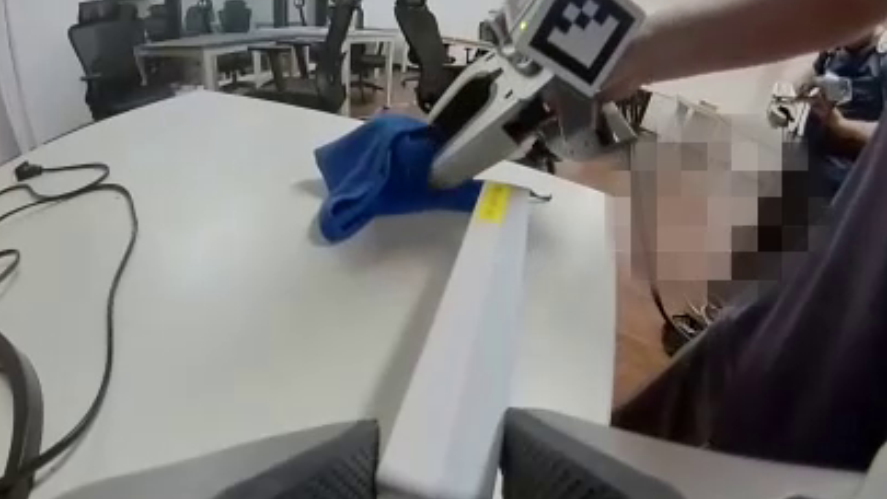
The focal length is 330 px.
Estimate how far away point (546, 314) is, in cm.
20.5
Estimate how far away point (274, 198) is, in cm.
27.3
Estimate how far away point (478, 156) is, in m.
0.243
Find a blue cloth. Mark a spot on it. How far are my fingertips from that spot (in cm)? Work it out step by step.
Where the fingertips would meet: at (459, 403), depth ≈ 11.0 cm
Blue cloth: at (373, 167), depth ≈ 25.1 cm
Forward = object depth - fingertip depth = 25.1 - 11.0 = 14.1 cm
Right of the fingertips ≈ -5.8 cm
Down from the fingertips ≈ -12.0 cm
Total distance = sqrt(forward^2 + right^2 + down^2) = sqrt(14.1^2 + (-5.8)^2 + (-12.0)^2) = 19.4 cm
